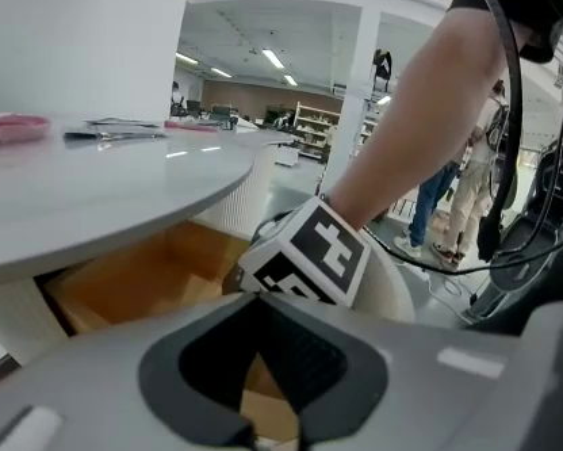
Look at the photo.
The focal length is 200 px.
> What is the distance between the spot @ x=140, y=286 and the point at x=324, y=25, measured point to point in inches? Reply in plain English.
approx 153.8 in
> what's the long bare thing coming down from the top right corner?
a person's arm
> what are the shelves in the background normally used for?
storing things
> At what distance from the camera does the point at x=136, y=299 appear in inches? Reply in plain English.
Its depth is about 10.5 in.
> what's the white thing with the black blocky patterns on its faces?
it's a cube with black and white marker patterns, worn or held at the end of someone's arm.
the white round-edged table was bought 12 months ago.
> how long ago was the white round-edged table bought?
12 months ago
